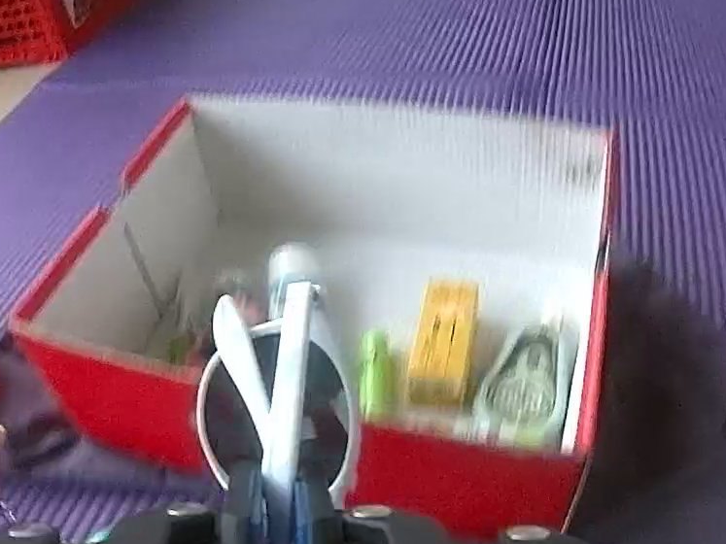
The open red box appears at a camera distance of 0.28 m.
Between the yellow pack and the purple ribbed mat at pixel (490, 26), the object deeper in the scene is the purple ribbed mat.
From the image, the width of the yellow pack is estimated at 0.03 m.
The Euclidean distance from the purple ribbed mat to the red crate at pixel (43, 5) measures 0.58 m.
